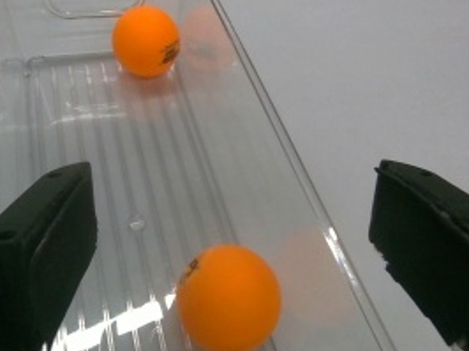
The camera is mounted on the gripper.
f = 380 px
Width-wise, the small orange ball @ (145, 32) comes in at 4 centimeters.
